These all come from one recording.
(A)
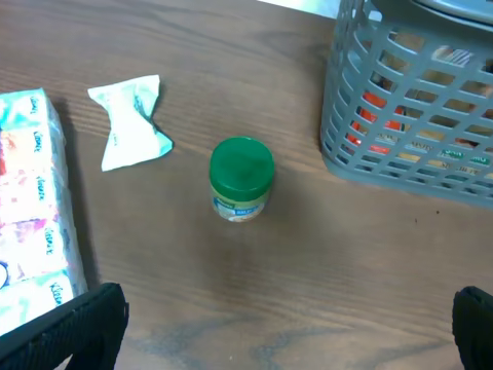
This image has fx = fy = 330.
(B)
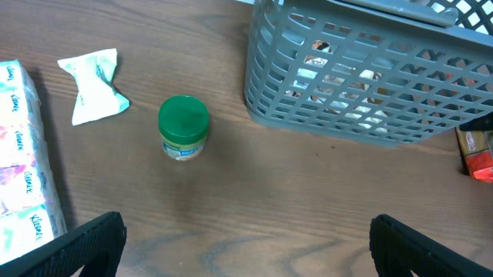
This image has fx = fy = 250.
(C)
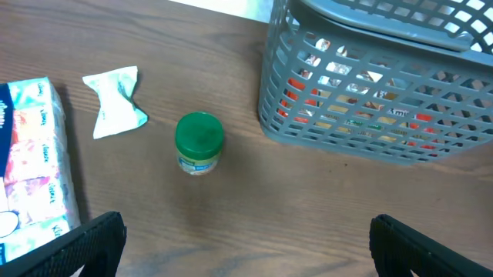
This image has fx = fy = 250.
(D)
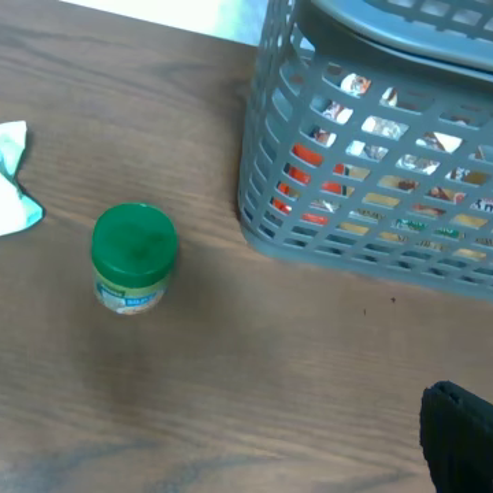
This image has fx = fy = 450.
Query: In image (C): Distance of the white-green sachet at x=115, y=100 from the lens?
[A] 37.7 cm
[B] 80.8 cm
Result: A
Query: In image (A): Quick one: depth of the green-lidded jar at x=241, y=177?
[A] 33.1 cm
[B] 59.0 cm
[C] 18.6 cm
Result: A
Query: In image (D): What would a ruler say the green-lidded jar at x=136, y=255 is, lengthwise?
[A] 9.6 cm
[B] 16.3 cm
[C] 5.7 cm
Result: A
